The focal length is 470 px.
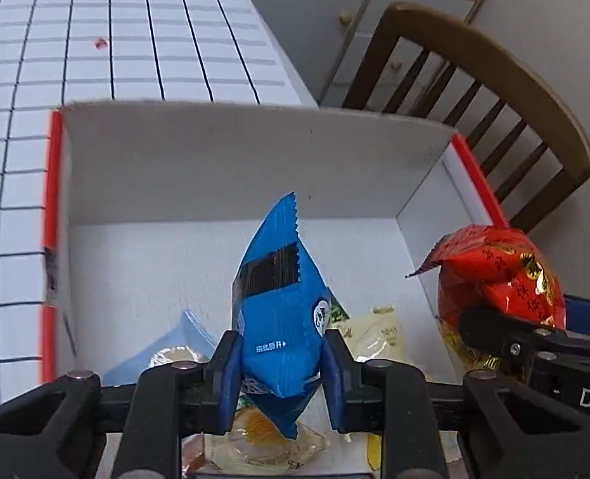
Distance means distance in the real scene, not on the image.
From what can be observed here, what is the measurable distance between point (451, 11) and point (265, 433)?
3.233ft

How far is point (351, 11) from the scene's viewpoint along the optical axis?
0.84m

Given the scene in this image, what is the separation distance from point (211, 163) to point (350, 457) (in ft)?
0.70

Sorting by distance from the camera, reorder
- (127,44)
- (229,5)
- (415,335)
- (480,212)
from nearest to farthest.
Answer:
(480,212)
(415,335)
(127,44)
(229,5)

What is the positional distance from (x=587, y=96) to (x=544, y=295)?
2.619 feet

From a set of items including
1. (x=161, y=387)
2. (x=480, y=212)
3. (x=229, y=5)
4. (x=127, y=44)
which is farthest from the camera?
(x=229, y=5)

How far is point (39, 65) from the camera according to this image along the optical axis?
40.1 centimetres

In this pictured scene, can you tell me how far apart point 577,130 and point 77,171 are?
73.9 centimetres

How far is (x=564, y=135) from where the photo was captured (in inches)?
27.28

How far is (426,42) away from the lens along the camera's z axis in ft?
2.48

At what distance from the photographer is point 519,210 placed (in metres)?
0.81

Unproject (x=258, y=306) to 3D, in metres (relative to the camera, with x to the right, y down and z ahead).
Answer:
(-0.011, 0.020, 0.139)

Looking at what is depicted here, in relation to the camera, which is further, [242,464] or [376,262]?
[376,262]

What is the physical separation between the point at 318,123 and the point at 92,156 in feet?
0.48

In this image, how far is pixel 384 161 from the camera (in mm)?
353

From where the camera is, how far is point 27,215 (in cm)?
30.9

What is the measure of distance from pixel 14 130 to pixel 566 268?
3.200ft

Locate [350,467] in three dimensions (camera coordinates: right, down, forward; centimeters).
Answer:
(3.7, 14.8, 28.2)

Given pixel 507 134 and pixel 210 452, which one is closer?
pixel 210 452

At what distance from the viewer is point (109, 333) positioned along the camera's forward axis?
0.925ft

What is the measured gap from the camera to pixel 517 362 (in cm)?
15.8

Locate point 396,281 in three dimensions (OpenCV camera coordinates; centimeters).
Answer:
(8.3, 3.5, 38.3)

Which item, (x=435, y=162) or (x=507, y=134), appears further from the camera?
(x=507, y=134)
